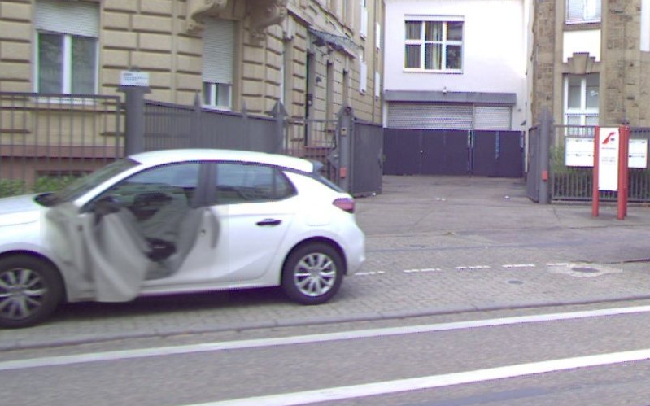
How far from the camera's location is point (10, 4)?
55.2ft

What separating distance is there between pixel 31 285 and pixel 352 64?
86.4 feet

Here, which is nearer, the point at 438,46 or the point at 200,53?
the point at 200,53

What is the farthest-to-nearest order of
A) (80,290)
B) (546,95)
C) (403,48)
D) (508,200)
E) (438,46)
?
(403,48)
(438,46)
(546,95)
(508,200)
(80,290)

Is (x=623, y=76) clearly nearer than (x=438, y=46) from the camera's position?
Yes

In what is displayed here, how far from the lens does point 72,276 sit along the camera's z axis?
759 centimetres

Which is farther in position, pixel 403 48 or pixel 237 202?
pixel 403 48

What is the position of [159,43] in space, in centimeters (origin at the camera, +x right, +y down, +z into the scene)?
(-335, -320, 1762)

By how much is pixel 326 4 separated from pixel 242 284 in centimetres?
2044

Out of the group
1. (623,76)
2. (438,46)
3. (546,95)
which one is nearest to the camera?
(623,76)

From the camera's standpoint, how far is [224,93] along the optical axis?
757 inches

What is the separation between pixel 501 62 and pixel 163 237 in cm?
3301

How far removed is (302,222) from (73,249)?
1.99 meters

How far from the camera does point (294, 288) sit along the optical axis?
827cm

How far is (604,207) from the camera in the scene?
15.9 metres

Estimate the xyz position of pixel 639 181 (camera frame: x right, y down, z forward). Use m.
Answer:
(7.48, -0.47, 18.24)

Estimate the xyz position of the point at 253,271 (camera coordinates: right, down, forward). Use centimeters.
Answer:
(-65, 62, 806)

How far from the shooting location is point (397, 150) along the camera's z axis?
119ft

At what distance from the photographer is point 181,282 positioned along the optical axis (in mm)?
7849

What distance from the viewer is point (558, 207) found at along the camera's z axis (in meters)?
15.9

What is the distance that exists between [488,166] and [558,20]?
13674 mm

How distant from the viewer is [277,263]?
812 cm

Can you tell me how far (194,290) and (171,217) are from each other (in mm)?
1127
